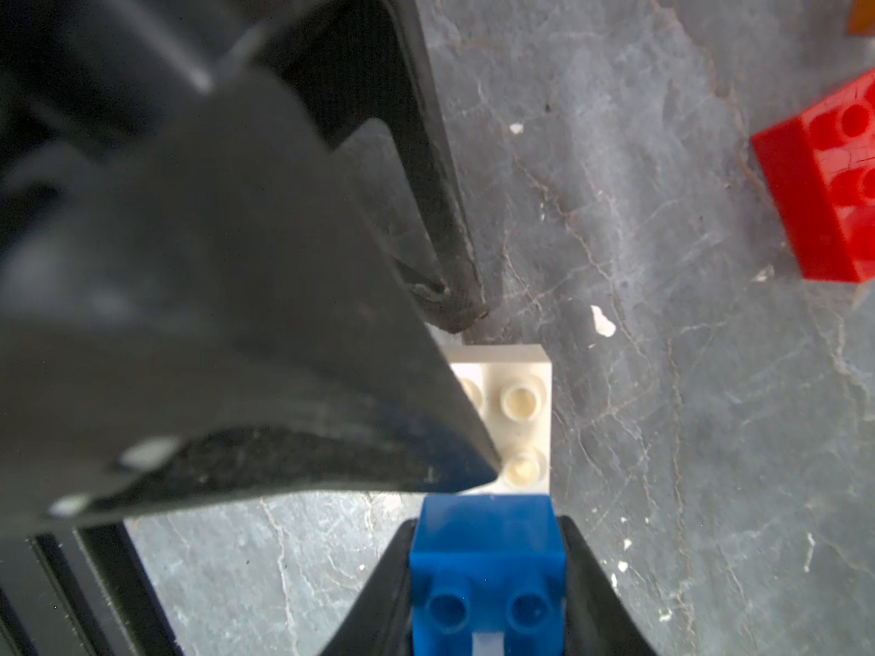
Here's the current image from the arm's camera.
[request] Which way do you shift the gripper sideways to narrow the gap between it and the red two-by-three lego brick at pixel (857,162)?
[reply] Right.
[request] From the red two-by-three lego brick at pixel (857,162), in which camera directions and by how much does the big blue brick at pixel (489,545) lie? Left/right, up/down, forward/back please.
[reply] Left 10.2 cm, then down 8.4 cm, then back 2.5 cm.
